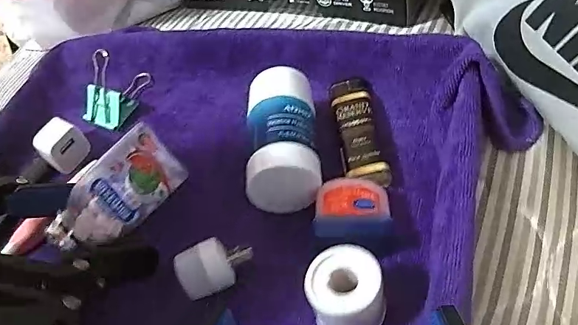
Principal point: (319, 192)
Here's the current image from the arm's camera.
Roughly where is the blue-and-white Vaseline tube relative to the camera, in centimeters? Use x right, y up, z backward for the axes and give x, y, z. [-2.4, 4.0, -22.0]
